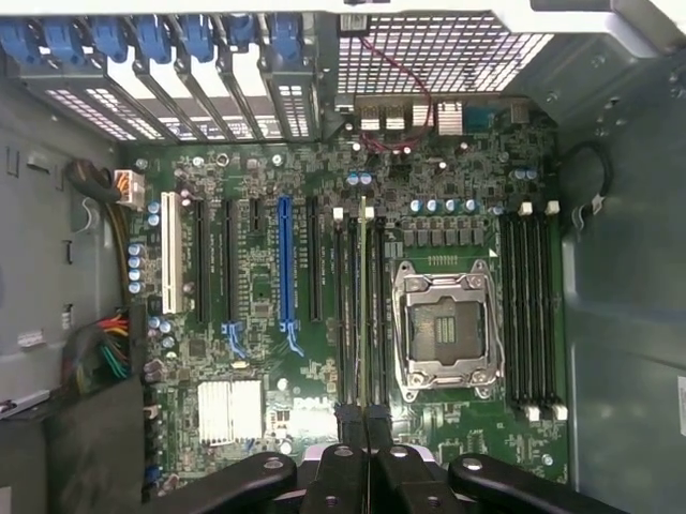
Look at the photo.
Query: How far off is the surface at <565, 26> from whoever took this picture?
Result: About 18.5 centimeters.
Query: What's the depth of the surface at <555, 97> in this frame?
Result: About 25.2 centimeters.
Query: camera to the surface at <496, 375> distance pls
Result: About 30.9 centimeters.
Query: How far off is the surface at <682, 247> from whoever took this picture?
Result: About 20.8 centimeters.
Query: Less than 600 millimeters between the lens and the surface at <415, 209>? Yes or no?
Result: Yes.
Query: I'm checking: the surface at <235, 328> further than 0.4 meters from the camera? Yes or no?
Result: No.
